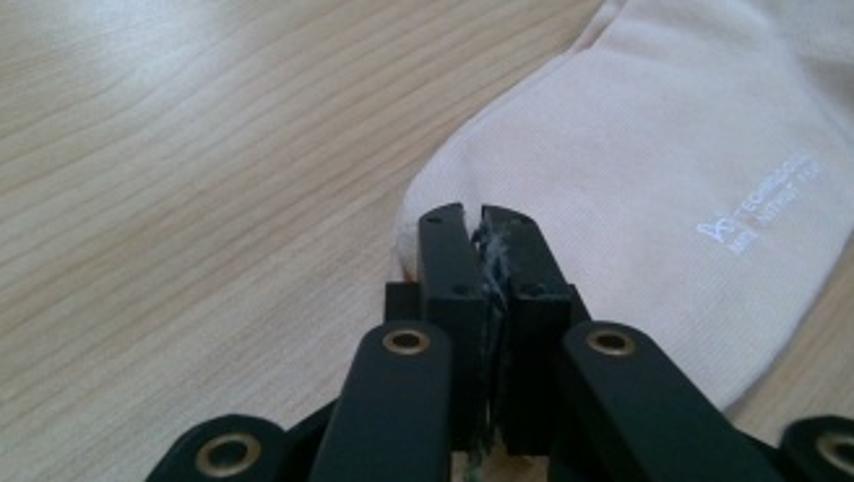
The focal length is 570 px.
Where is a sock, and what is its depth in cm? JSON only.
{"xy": [693, 147], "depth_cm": 14.1}
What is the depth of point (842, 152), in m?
0.158
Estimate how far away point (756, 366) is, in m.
0.121
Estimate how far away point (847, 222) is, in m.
0.147
